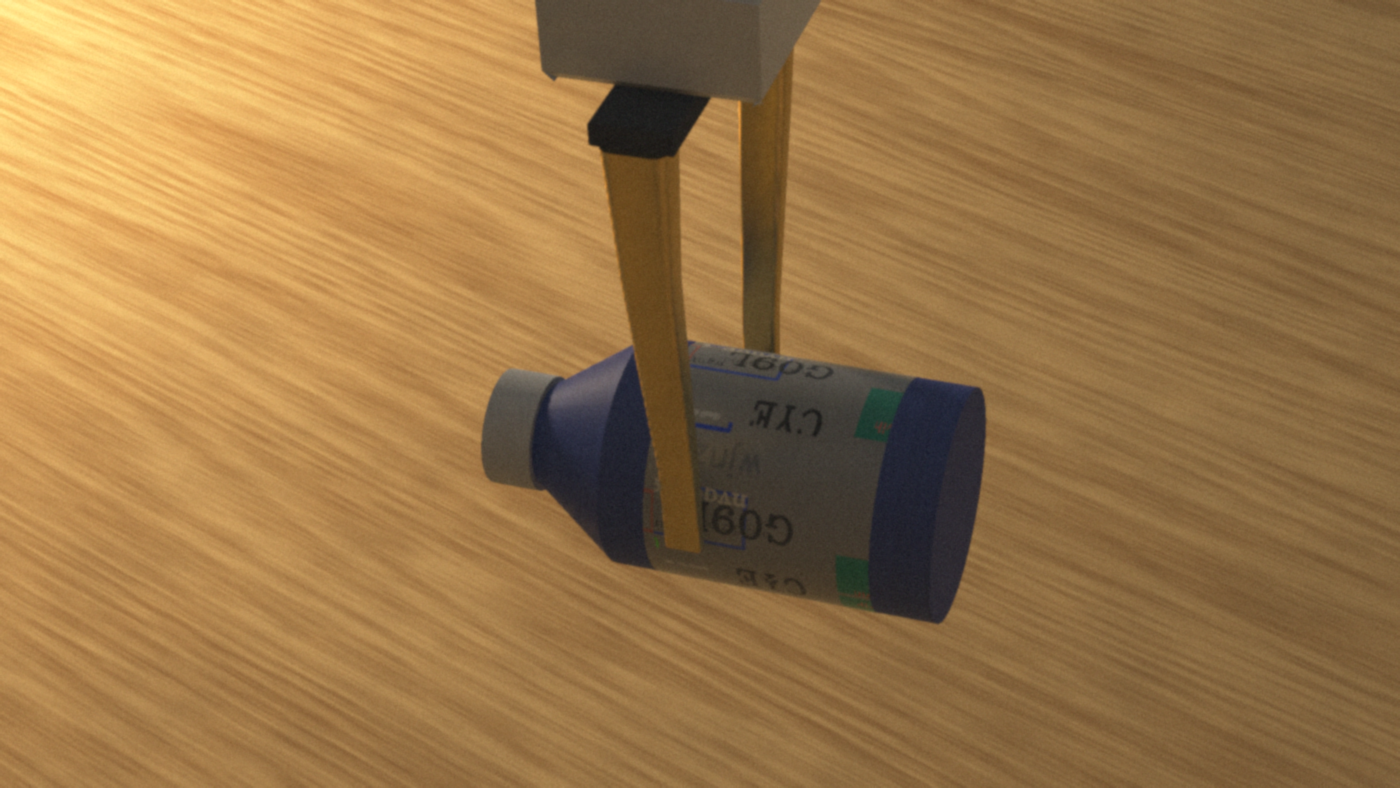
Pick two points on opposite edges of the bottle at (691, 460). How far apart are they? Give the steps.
Real span: about 12.6 cm
Opposite edges: (483, 426), (977, 508)
Span in the image = sqrt((977 - 483)^2 + (508 - 426)^2) = 501 px
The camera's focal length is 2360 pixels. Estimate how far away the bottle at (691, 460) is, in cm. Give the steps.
Depth = focal length * real span / span in the image = 2360 * 12.6 / 501 = 59.4 cm
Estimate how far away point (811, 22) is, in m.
1.479
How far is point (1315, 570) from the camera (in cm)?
107.7
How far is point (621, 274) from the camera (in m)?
0.507
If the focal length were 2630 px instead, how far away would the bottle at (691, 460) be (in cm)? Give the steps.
Depth = focal length * real span / span in the image = 2630 * 12.6 / 501 = 66.1 cm
